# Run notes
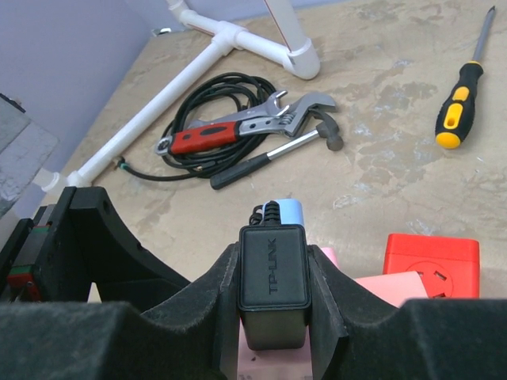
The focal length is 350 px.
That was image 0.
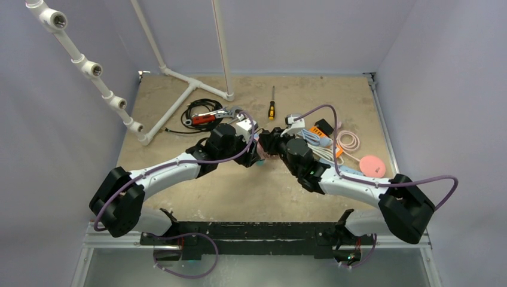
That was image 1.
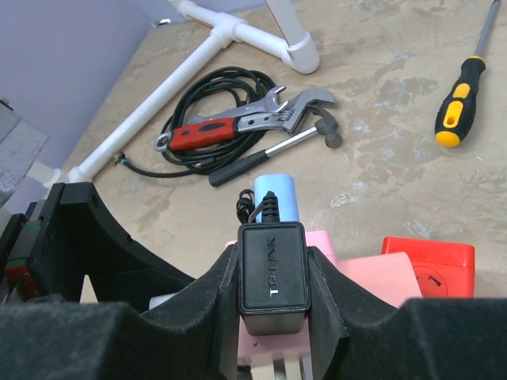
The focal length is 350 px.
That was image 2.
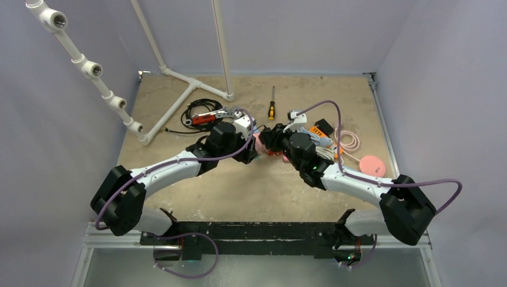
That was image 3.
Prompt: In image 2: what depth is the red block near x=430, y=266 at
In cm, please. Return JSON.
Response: {"result_cm": 21.4}

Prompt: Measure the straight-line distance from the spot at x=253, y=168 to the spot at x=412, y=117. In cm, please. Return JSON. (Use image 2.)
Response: {"result_cm": 18.4}

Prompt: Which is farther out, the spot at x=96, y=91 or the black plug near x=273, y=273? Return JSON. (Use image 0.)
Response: {"result": "spot at x=96, y=91"}

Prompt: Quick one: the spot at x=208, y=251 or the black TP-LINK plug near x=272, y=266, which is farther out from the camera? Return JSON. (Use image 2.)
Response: {"result": "spot at x=208, y=251"}

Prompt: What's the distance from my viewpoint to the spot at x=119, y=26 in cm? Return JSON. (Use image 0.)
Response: {"result_cm": 73.6}

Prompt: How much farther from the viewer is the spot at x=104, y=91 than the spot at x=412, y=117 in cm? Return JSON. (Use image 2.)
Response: {"result_cm": 37.9}

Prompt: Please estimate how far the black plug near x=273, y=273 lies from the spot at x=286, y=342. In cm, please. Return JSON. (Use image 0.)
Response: {"result_cm": 3.0}

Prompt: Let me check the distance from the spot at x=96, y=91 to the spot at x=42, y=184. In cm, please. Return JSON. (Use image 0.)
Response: {"result_cm": 26.1}

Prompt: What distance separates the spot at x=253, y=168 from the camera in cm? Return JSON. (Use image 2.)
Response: {"result_cm": 41.2}

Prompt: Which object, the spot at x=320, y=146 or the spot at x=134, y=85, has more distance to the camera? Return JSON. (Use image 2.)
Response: {"result": "spot at x=134, y=85"}

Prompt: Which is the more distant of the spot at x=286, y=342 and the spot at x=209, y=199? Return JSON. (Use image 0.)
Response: {"result": "spot at x=209, y=199"}

